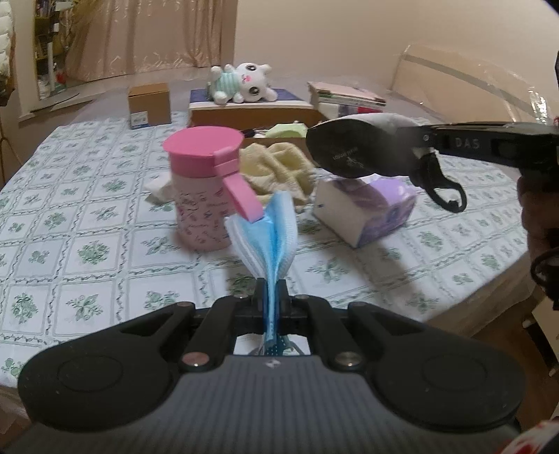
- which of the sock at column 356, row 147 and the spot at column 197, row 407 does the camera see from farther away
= sock at column 356, row 147
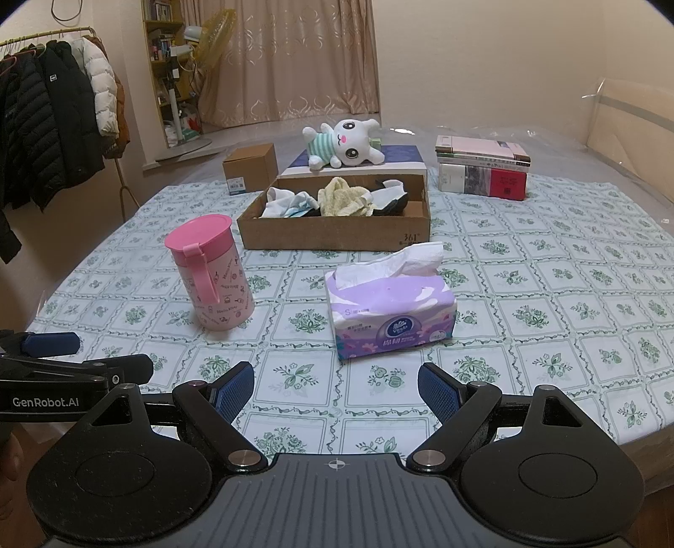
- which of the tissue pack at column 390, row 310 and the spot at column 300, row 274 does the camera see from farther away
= spot at column 300, row 274
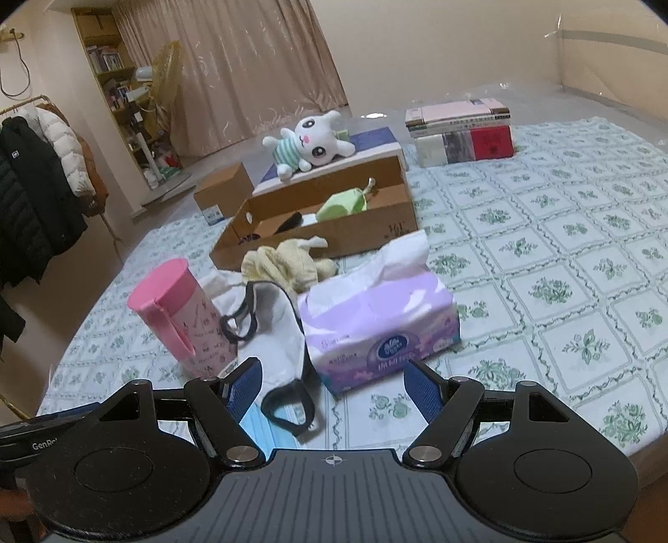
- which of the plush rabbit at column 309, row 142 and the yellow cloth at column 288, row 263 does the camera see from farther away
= plush rabbit
